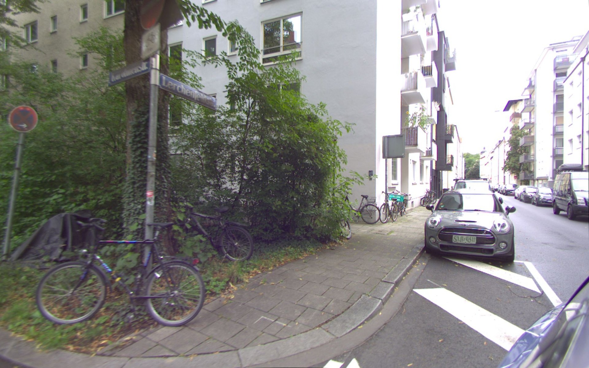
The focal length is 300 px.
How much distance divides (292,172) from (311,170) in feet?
3.18

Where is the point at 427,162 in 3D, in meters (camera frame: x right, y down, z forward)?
(10.58, -1.37, 23.57)

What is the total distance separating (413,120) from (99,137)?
645 inches

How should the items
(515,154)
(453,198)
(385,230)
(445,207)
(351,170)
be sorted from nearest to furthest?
1. (445,207)
2. (453,198)
3. (385,230)
4. (351,170)
5. (515,154)

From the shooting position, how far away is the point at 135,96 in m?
4.13

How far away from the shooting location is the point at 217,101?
14.6 ft

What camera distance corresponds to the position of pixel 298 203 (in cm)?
704

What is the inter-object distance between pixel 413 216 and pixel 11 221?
13356mm

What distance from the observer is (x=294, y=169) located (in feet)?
24.8

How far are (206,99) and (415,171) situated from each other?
18.0m

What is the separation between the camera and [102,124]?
19.3ft

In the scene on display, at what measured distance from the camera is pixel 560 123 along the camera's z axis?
38226 mm

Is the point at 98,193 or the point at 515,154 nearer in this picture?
the point at 98,193

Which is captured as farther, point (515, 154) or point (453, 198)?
point (515, 154)

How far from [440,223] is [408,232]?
94.2 inches

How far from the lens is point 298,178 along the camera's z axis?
650 cm

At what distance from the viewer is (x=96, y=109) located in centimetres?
625

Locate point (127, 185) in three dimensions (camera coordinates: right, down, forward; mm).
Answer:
(-2274, 69, 4234)

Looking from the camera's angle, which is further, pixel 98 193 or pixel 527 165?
pixel 527 165

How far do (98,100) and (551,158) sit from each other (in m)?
51.1

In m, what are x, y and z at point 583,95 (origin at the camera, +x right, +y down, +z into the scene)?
(26.86, -7.54, 27.98)

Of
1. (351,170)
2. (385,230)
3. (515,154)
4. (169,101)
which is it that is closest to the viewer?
(169,101)

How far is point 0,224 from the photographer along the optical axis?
518cm
